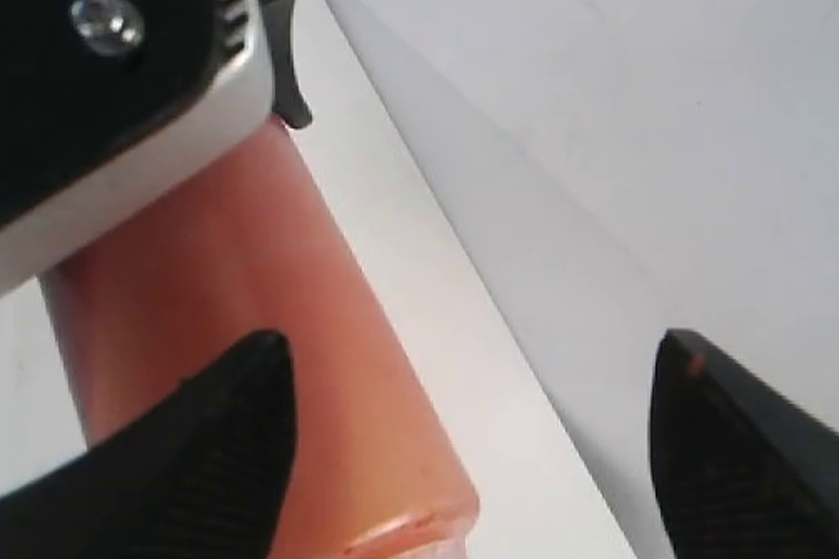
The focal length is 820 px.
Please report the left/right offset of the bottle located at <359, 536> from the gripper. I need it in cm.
left 1.5
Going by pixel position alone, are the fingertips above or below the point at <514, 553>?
above
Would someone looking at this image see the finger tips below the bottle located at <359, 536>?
no
